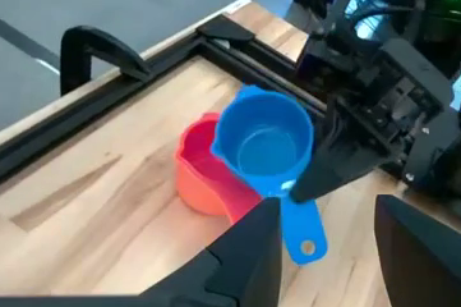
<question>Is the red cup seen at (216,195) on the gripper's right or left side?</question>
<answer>left</answer>
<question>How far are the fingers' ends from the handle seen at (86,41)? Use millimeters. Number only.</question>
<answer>416</answer>
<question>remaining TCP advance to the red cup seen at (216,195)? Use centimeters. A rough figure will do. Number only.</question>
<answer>22</answer>
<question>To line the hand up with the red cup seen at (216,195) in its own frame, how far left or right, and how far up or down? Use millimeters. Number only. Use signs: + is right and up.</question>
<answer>-73, -107</answer>
